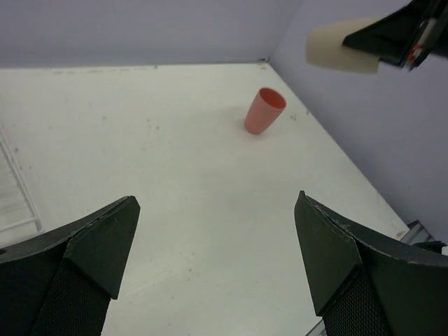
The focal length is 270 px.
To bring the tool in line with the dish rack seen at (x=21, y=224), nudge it left.
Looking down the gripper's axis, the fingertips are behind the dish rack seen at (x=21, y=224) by 0.123m.
